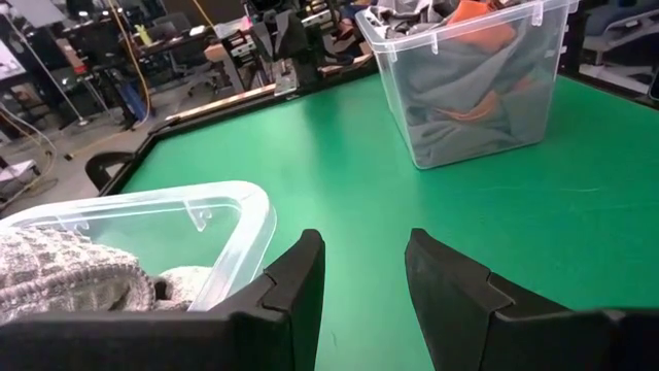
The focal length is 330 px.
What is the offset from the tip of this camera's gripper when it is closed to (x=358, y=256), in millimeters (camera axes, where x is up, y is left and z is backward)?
(-41, -13, -188)

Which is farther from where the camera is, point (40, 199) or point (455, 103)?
point (40, 199)

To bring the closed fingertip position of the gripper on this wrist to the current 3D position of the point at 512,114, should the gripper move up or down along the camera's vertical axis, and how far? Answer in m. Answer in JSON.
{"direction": "up", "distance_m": 0.092}

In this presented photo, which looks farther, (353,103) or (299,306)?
(353,103)

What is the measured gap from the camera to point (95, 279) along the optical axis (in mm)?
91

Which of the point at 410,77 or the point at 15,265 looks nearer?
the point at 15,265

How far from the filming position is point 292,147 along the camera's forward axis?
0.50 m

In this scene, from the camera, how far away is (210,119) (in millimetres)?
679

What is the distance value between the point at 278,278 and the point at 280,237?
10.98 inches

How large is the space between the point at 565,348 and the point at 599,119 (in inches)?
16.96

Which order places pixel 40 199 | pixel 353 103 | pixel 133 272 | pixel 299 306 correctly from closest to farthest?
pixel 299 306
pixel 133 272
pixel 353 103
pixel 40 199

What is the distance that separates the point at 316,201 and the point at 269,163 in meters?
0.13

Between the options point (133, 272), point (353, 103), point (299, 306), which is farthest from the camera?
point (353, 103)

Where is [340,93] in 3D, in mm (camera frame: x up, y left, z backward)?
(180, -15, -631)

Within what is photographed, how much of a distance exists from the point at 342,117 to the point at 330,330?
14.34 inches

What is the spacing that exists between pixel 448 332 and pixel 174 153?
2.046 feet

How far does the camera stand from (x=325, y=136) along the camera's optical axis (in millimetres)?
501

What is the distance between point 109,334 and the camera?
0.04 meters

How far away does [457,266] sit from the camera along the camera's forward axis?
0.08 m

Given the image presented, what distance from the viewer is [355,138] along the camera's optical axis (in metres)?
0.47

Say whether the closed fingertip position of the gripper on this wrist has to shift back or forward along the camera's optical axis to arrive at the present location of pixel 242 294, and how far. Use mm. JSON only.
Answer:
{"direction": "back", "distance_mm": 45}

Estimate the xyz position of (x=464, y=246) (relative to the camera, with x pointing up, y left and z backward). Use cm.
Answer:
(-4.9, -11.0, -27.6)

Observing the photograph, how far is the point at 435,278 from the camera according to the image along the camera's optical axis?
0.08 meters

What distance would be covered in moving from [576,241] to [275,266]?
0.27 m

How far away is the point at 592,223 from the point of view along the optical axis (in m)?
0.26

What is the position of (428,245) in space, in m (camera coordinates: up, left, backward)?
(-0.016, -0.027, -0.092)

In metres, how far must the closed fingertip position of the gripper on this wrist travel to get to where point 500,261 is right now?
0.19
